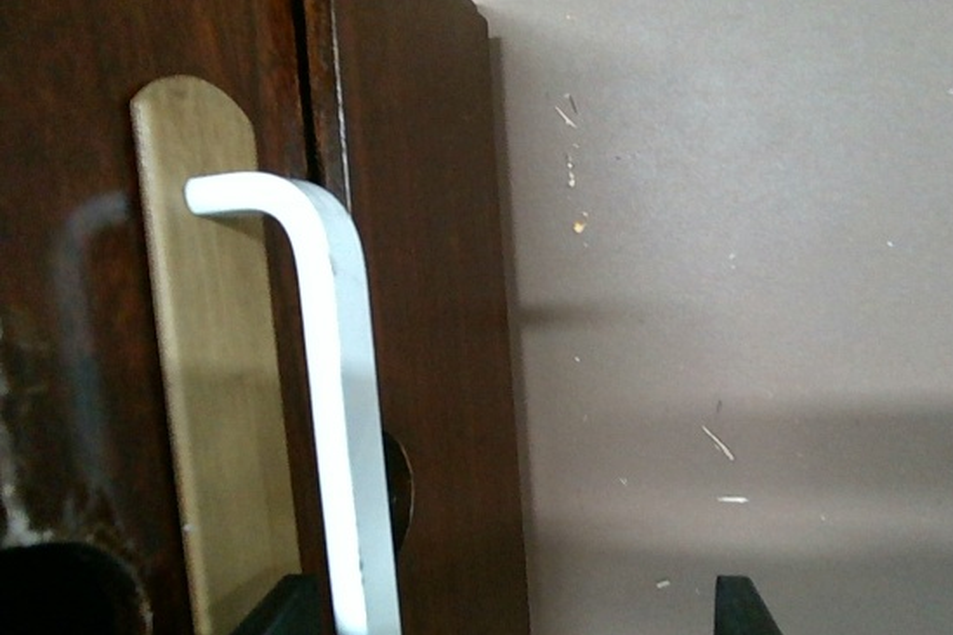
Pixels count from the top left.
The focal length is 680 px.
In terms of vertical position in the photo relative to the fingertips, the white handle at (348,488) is further up.
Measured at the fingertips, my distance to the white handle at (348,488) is 0.057 metres.
